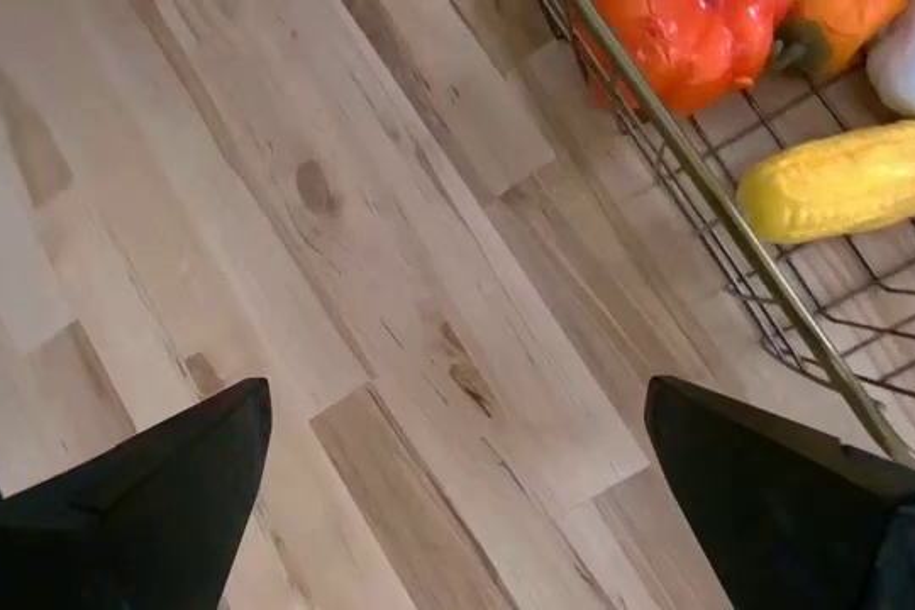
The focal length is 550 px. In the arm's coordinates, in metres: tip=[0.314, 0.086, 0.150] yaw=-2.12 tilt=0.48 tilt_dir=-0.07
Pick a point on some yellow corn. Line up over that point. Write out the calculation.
Yellow corn: at (858, 178)
Where the gripper would land: (514, 366)
Offset right in the picture ≈ 0.131 m
Offset up in the picture ≈ 0.075 m
Picture right, in the arm's axes = (cos(yaw), sin(yaw)) = (cos(-2.12), sin(-2.12)) = (-0.522, -0.853)
Picture up, in the arm's axes = (-sin(yaw), cos(yaw)) = (0.853, -0.522)
Move = offset right × picture right + offset up × picture up = 0.131 × (-0.522, -0.853) + 0.075 × (0.853, -0.522) = (-0.004, -0.151) m
Target = tip + move = (0.314, 0.086) + (-0.004, -0.151) = (0.310, -0.065) m
Distance to move = √((-0.004)² + (-0.151)²) = 0.151 m
Lined up to begin with (within 0.02 m)? 0.151 ≥ 0.02, so no
